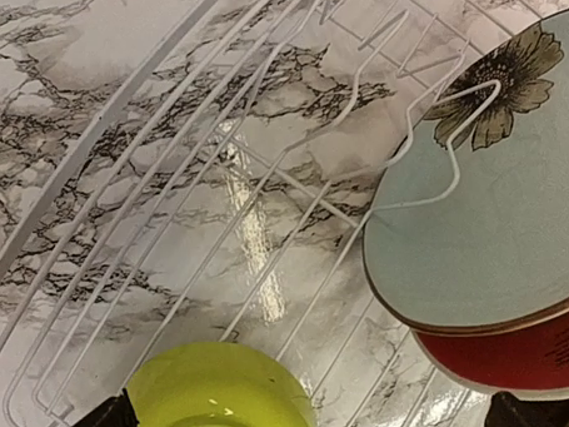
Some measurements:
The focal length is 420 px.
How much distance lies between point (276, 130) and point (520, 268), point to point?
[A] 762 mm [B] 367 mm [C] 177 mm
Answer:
C
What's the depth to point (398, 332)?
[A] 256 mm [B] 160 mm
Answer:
A
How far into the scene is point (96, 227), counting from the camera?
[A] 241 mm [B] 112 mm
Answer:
A
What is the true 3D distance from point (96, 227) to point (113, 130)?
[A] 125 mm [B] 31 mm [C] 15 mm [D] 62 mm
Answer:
D
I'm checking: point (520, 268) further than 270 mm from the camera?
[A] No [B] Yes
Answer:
A
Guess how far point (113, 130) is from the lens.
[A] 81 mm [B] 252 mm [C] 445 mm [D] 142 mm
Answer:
B
